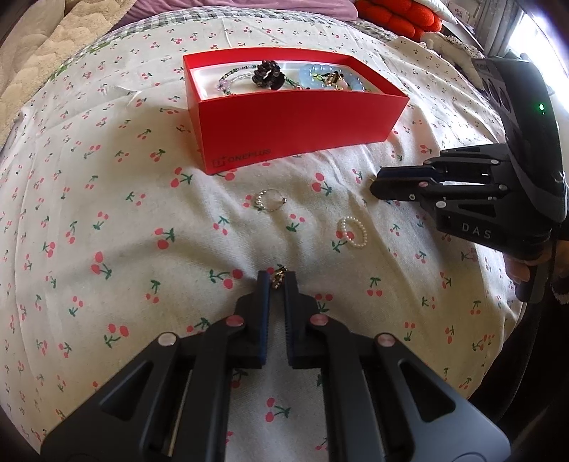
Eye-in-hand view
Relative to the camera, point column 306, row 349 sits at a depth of 6 cm.
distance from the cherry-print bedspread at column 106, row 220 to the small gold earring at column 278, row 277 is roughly 11 cm
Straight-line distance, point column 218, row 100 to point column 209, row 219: 7 cm.
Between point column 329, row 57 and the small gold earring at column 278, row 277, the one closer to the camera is the small gold earring at column 278, row 277.
